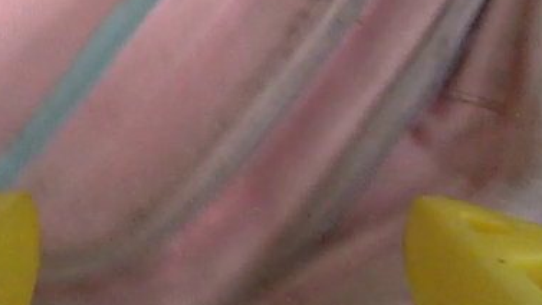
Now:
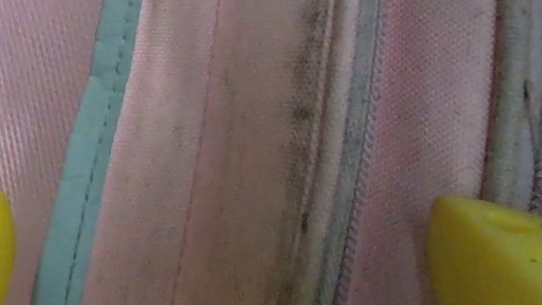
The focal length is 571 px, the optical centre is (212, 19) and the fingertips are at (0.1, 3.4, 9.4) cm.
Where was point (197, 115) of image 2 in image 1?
out of view
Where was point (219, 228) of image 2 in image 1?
[229, 44]
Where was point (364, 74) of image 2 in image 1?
out of view
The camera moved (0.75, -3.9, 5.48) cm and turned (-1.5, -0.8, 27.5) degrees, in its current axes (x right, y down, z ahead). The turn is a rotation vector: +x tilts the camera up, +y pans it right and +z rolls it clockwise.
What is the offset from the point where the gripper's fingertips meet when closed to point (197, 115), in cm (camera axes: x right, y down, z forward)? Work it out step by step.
Same point in image 1: out of view, so can't triangulate
Estimated depth ≈ 11.3 cm
Right of the camera = (x - centre x) × depth / focal length = (197 - 212) × 11.3 / 571 = -0.3 cm
Down from the camera = (y - centre y) × depth / focal length = (115 - 19) × 11.3 / 571 = 1.9 cm
From the fingertips = (right, down, depth) - fingertips = (-0.3, 1.9, 11.3) - (0.1, 3.4, 9.4) = (-0.4, -1.5, 1.9) cm
Would the fingertips close on that exact spot? no
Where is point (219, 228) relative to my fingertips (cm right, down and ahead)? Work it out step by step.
Same point in image 1: (229, 44)
Lens distortion: small
Without the rotation = (229, 44) rotated by (1.5, 0.8, -27.5) degrees = (243, 17)
Shift in y = 17 - 228 = -211 px
Pixels from centre = 17 - 19 = -2 px
Depth = (focal length × move down - pixels from centre × move ahead) / shift = (571 × (-3.9) - (-2) × 5.48) / (-211) = (-2226.9 - (-10.96)) / (-211) = -2215.94 / (-211) = 10.5 cm
Right of the camera = (x - centre x) × depth / focal length = (219 - 212) × 10.5 / 571 = 0.1 cm
Down from the camera = (y - centre y) × depth / focal length = (228 - 19) × 10.5 / 571 = 3.8 cm
From the fingertips = (right, down, depth) - fingertips = (0.1, 3.8, 10.5) - (0.1, 3.4, 9.4) = (0.0, 0.4, 1.1) cm
Would the fingertips close on that exact spot? maybe
